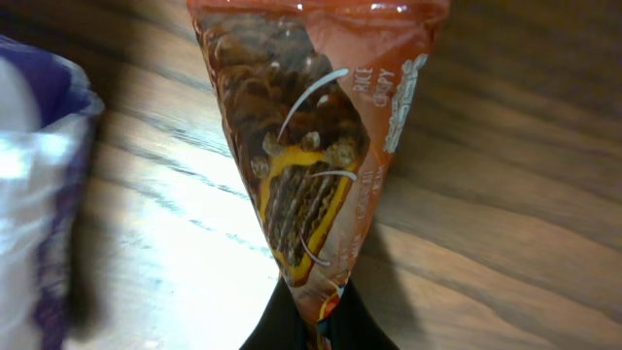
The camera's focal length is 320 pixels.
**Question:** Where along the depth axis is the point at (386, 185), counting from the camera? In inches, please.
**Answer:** 4.2 in

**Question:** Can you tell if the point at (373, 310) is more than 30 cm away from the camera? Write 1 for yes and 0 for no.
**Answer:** 0

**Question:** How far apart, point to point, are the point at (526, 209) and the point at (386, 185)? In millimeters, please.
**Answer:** 51 mm

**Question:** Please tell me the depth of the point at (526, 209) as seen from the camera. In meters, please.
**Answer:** 0.109 m

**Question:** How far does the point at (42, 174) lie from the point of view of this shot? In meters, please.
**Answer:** 0.072 m

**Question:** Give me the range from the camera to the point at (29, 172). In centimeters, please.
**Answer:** 6.8 cm

